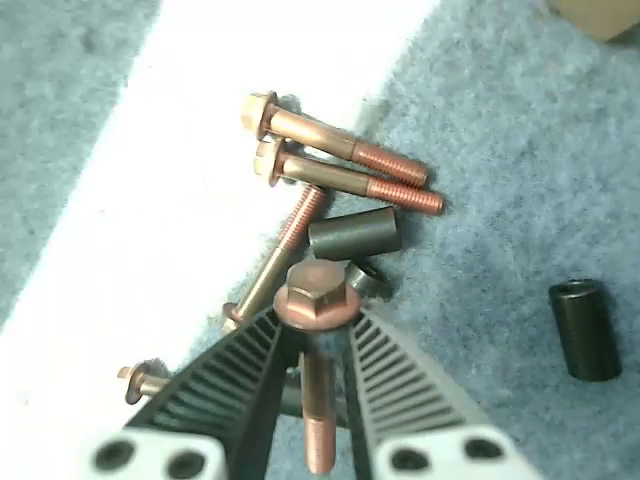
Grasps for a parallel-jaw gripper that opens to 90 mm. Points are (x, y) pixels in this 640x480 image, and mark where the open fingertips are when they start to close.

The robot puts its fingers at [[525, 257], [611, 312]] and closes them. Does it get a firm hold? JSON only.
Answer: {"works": false, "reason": "finger_hits_object"}

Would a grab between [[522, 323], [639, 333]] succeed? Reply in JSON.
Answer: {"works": true}

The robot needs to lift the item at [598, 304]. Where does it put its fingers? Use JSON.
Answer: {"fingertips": [[524, 336], [638, 314]]}

